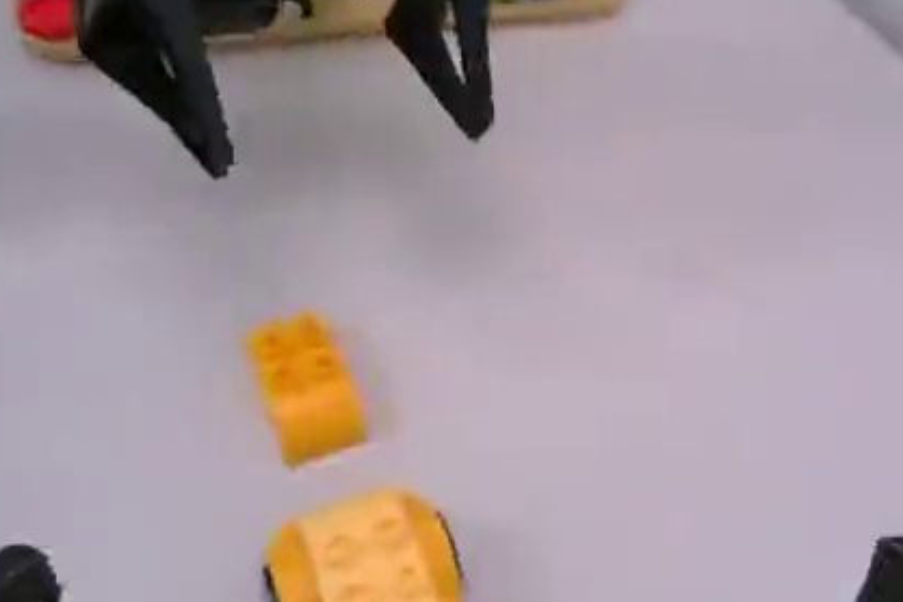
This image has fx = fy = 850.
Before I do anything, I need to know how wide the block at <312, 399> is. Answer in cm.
3.2 cm
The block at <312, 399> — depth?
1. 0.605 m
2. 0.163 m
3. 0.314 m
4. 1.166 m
3. 0.314 m
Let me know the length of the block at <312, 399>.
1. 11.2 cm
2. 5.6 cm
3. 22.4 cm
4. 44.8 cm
2. 5.6 cm
